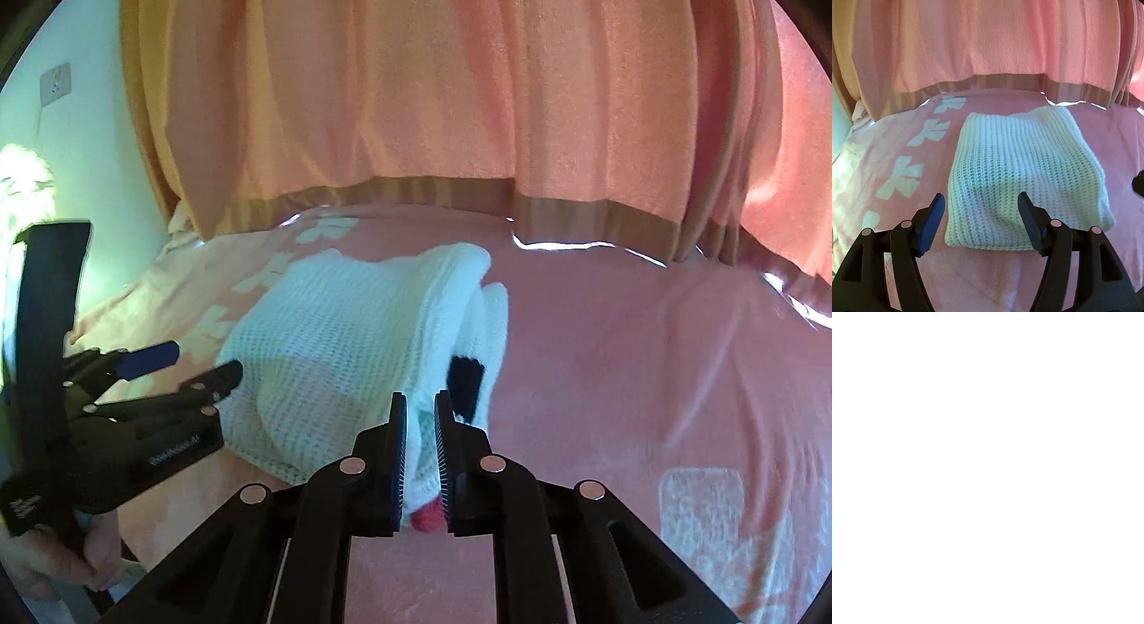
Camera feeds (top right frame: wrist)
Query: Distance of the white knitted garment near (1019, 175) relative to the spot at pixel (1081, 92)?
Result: About 432 millimetres
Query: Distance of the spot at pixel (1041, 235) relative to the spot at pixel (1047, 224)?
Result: About 8 millimetres
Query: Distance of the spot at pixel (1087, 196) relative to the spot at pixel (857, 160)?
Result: About 512 millimetres
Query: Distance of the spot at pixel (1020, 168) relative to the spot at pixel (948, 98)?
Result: About 407 millimetres
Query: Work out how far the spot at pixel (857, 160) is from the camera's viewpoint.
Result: About 300 millimetres
